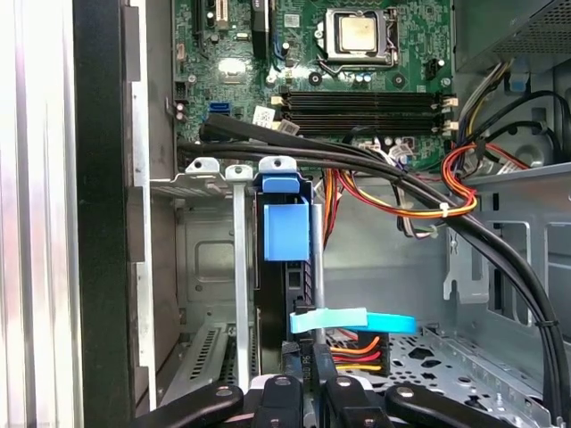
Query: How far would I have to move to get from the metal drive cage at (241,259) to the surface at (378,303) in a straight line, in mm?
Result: 203 mm.
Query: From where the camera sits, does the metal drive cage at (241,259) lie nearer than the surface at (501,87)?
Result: Yes.
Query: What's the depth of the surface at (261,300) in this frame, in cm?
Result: 16.6 cm.
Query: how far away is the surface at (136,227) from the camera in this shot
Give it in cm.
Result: 14.7 cm.
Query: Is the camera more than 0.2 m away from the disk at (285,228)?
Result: No.
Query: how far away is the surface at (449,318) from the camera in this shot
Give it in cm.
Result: 33.0 cm.
